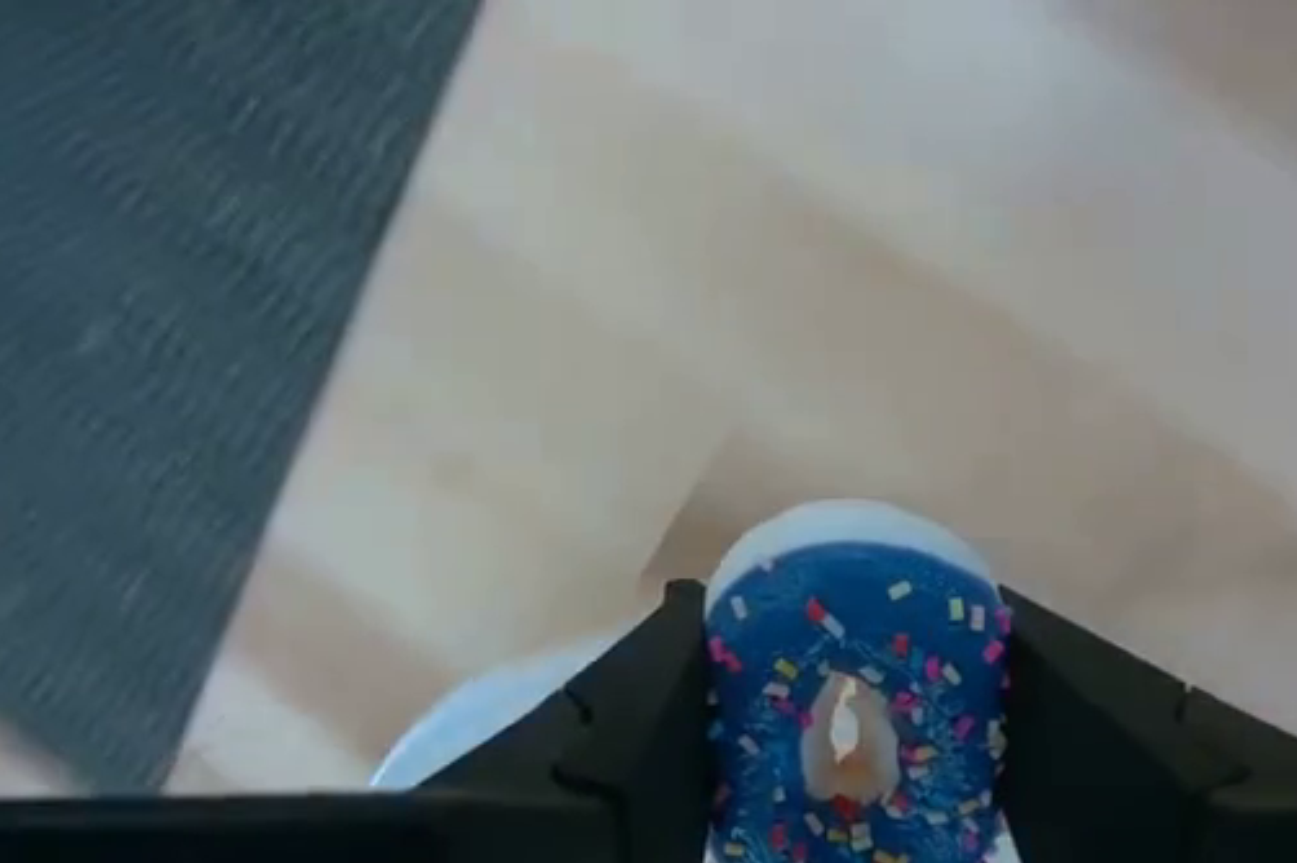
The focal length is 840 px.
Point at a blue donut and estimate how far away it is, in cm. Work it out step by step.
Location: (851, 595)
Opposite edges: (716, 713), (1001, 713)
Span in the image = 1001 - 716 = 285 px
Actual span ≈ 3.0 cm
Depth = focal length × actual span / span in the image = 840 × 3.0 / 285 = 8.8 cm
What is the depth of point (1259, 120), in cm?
13.6
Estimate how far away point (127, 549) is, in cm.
21.5
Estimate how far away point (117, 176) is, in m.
0.19
